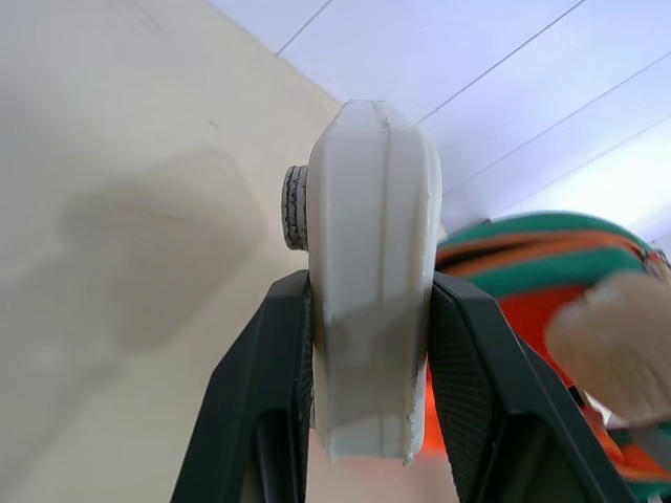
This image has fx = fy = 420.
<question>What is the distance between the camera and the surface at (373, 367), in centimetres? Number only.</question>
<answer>9.0</answer>
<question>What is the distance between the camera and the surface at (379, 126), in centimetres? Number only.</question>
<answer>8.2</answer>
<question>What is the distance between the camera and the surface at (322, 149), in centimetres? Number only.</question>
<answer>8.1</answer>
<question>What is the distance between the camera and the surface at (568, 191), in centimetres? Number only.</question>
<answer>86.1</answer>
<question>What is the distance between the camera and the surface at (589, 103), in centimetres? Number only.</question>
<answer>68.0</answer>
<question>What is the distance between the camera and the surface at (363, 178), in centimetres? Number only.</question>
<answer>8.0</answer>
